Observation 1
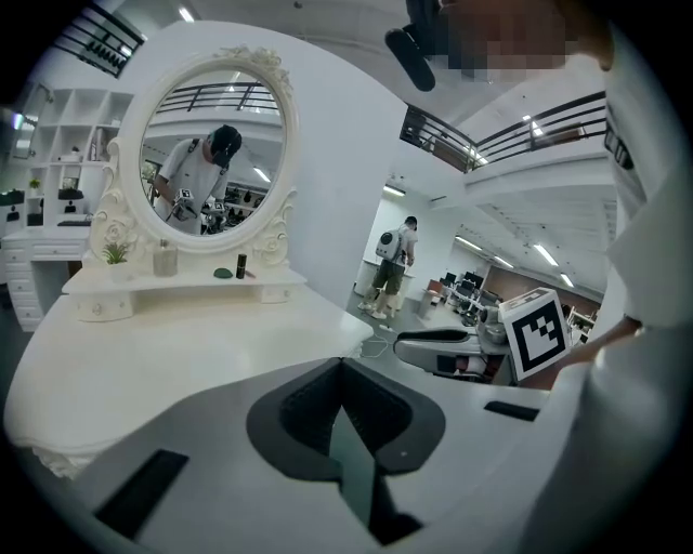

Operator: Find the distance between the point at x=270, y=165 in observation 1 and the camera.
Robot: 0.490m.
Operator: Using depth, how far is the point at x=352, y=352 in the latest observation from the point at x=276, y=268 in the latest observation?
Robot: 0.425m.
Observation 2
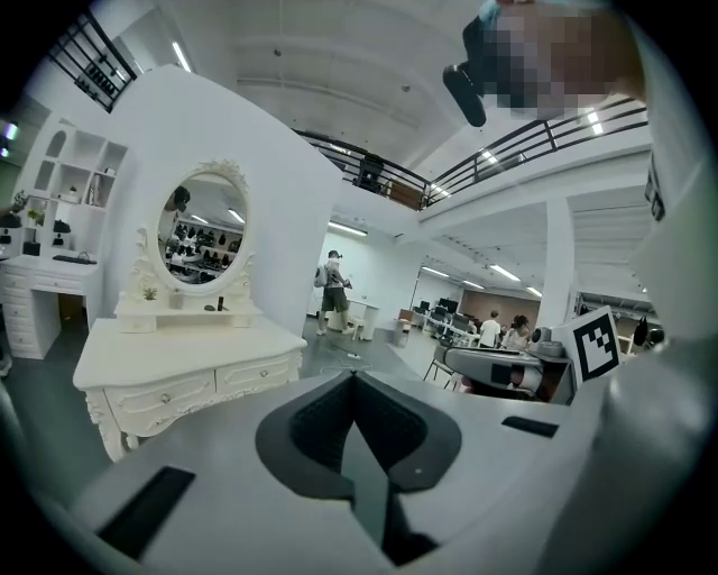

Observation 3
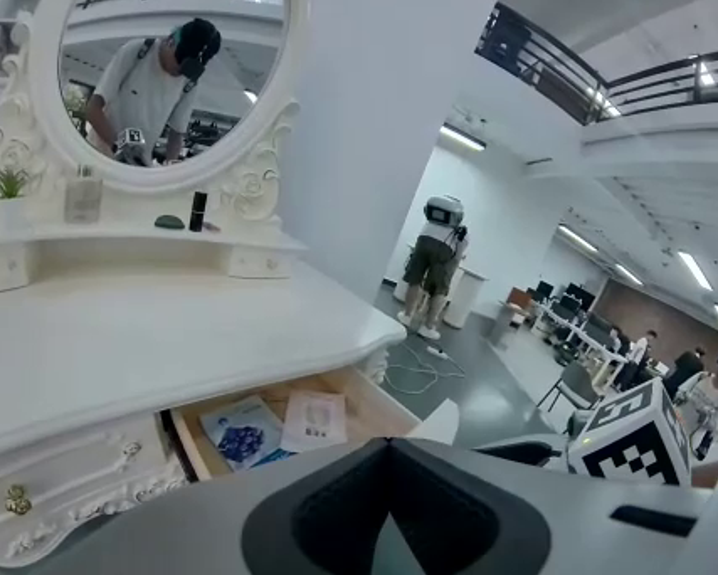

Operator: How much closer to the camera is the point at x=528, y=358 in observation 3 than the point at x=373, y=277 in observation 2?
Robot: 0.985m.
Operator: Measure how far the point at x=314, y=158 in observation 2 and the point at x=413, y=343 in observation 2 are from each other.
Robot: 4.328m.
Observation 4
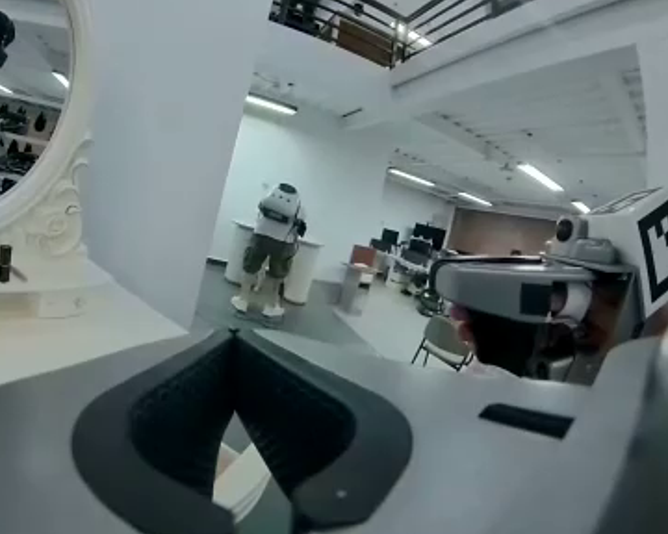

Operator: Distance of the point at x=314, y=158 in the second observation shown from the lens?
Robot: 1.183m.
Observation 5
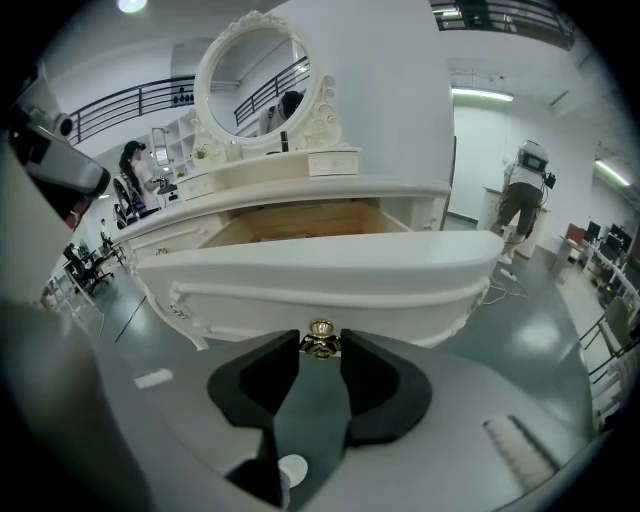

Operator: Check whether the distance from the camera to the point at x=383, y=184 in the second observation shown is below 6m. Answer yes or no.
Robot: Yes.
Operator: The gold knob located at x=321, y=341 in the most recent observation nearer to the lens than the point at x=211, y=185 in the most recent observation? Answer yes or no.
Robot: Yes.
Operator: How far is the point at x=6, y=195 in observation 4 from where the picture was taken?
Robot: 0.298m.
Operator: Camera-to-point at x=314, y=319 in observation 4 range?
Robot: 3.178m.
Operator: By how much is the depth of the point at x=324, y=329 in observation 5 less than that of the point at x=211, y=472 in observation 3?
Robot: 0.159m.
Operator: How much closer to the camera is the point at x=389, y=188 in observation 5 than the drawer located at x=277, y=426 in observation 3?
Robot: 0.146m.
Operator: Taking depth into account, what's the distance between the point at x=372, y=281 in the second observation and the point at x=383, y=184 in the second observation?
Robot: 2.176m.
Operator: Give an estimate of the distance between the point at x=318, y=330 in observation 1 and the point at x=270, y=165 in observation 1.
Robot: 0.597m.
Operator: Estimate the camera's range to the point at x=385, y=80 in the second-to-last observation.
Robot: 2.713m.
